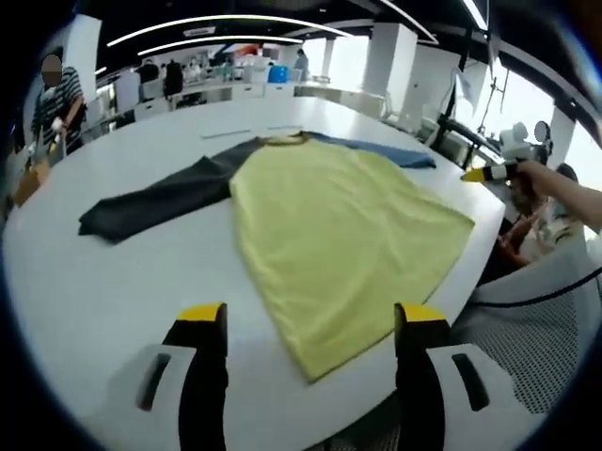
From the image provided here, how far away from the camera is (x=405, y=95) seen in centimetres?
348.9

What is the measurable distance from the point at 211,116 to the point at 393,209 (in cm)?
67.1

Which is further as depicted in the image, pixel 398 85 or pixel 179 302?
pixel 398 85

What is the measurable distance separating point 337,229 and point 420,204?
0.18 meters

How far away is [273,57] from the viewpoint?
3.80m

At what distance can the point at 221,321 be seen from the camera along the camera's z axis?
3.36 inches

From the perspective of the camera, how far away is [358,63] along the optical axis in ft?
12.35

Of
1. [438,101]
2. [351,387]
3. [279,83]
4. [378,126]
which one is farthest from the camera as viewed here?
[438,101]

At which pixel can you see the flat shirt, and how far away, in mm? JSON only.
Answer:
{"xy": [339, 235], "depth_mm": 230}

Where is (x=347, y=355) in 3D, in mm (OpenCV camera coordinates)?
(31, 107, 131)

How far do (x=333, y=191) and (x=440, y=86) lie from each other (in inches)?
190.40

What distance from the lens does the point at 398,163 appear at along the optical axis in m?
0.42

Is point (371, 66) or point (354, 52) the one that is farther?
point (354, 52)

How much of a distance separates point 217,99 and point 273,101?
3.90 metres

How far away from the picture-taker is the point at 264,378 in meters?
0.11

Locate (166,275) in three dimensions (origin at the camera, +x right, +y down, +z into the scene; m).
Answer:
(-0.143, 0.055, 0.158)

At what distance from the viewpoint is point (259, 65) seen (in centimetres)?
181.8

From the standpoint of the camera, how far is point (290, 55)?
4.21m
